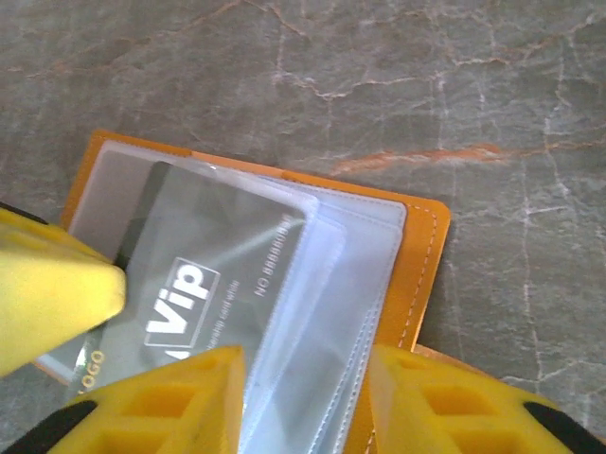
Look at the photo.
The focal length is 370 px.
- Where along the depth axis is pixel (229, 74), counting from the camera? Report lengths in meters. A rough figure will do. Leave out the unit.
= 0.16
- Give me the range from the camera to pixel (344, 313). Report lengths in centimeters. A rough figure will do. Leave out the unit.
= 11
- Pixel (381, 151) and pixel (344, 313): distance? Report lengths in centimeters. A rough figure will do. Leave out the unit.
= 5
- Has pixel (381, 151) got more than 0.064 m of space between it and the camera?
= yes
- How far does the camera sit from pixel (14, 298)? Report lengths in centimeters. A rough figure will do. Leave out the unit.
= 9
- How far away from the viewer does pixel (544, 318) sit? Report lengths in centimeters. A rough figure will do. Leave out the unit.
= 10
